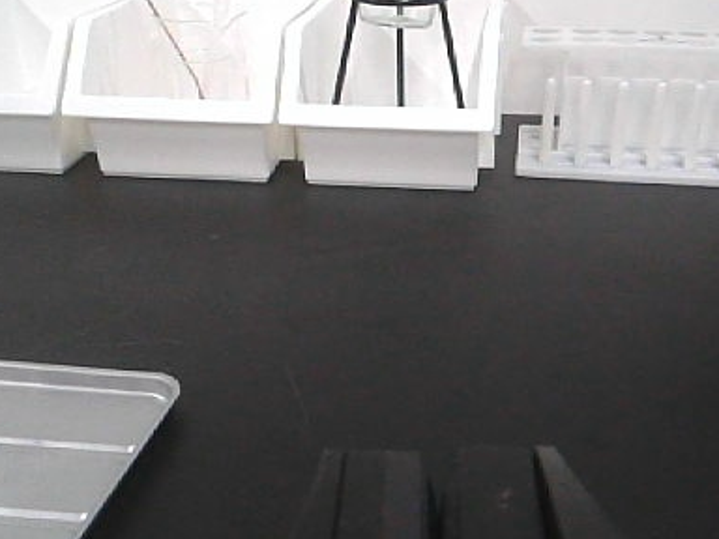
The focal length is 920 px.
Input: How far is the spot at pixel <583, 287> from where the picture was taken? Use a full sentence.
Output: The depth at the spot at pixel <583, 287> is 542 mm.
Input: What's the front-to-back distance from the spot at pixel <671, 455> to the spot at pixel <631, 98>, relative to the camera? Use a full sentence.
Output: The extra depth of the spot at pixel <631, 98> over the spot at pixel <671, 455> is 308 mm.
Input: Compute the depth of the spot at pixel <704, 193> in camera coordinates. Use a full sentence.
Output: The range from the camera to the spot at pixel <704, 193> is 671 mm.
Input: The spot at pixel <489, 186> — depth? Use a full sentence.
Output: As far as I can tell, the spot at pixel <489, 186> is 694 mm from the camera.
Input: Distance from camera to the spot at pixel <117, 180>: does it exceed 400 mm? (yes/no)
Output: Yes.
